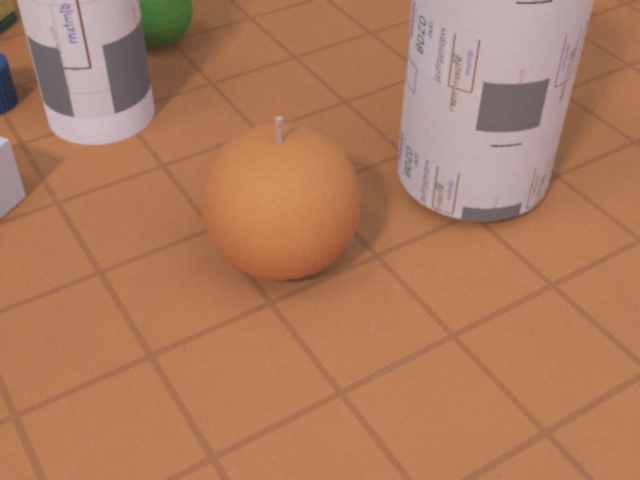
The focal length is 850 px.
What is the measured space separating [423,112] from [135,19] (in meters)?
0.136

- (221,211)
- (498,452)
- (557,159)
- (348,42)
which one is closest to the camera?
(498,452)

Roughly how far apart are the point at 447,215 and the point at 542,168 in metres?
0.042

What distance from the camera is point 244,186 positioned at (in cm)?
29.6

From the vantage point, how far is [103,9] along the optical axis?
35.3cm

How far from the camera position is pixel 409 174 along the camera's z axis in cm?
35.6

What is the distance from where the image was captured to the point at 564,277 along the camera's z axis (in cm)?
33.4

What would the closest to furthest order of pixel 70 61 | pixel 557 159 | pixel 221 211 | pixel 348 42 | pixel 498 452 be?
pixel 498 452 < pixel 221 211 < pixel 70 61 < pixel 557 159 < pixel 348 42

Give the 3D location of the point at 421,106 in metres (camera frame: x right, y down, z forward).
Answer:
(0.039, -0.052, 0.329)

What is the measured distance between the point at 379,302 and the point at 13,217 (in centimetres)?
15.8

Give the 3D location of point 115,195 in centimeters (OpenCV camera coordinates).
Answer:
(-8.8, -1.9, 36.8)

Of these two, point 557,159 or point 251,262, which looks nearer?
point 251,262

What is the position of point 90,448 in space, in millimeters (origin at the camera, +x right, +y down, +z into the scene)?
(-74, 68, 275)

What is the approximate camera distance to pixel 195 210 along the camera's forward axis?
36.1 cm

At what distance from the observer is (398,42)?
0.464m

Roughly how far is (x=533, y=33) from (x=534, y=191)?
7.8cm

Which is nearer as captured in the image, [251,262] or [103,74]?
[251,262]

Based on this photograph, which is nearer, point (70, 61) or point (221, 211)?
point (221, 211)

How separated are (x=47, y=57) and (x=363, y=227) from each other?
15.4 centimetres

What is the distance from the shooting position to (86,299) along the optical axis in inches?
12.72

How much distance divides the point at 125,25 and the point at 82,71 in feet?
0.089

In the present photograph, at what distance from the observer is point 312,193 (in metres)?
0.296

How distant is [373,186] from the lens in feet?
1.226
